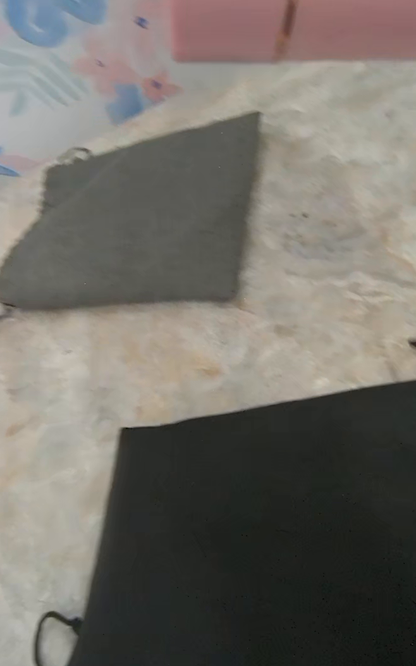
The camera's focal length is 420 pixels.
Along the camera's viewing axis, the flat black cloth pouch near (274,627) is 0.210 m out.
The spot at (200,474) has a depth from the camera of 0.270 m.
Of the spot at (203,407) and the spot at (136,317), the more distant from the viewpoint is the spot at (136,317).
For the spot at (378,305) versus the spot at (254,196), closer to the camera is the spot at (378,305).
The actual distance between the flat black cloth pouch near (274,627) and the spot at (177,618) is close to 0.054 m.
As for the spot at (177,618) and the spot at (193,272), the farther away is the spot at (193,272).
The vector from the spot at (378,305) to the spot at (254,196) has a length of 0.163 m.
